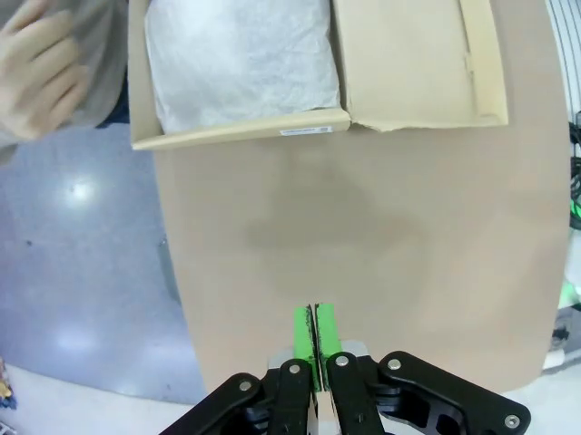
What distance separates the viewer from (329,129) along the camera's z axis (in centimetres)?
33.0

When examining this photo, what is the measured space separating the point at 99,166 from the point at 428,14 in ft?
4.78

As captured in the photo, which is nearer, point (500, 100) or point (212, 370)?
point (500, 100)

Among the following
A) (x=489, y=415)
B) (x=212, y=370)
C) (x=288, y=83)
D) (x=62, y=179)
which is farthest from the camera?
(x=62, y=179)

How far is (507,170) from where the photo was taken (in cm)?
37.1

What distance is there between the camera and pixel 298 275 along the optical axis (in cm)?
43.5

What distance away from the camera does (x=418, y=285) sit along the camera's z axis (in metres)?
0.42

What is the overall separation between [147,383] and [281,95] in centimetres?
180.5

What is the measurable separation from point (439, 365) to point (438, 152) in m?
0.32

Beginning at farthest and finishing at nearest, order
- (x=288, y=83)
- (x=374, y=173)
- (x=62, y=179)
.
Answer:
(x=62, y=179), (x=374, y=173), (x=288, y=83)

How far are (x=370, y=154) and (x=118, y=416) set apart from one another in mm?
2040

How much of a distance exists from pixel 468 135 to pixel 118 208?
4.667 feet

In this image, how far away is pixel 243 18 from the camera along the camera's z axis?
272mm

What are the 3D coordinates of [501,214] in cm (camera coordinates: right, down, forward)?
(27.8, -2.9, 38.7)

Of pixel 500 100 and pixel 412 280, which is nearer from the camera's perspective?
pixel 500 100

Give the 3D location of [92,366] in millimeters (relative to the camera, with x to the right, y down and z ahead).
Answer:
(-1244, 795, 1612)

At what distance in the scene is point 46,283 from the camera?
1.49 m

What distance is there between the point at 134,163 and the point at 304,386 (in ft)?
4.71

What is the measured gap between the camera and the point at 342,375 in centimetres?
9.2

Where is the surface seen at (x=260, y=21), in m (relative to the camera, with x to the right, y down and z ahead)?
(-0.037, -0.212, 0.275)

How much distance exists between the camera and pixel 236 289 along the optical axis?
44.8cm

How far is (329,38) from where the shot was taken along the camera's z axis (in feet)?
1.02
